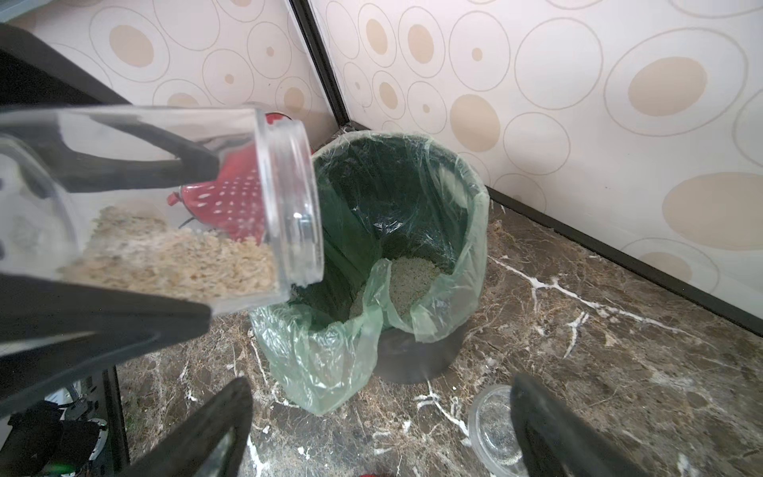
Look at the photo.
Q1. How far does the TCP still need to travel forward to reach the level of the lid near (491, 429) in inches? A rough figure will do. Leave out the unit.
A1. 5

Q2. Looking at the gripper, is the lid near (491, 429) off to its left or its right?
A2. right

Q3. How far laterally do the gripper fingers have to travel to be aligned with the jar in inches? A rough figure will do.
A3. left 3

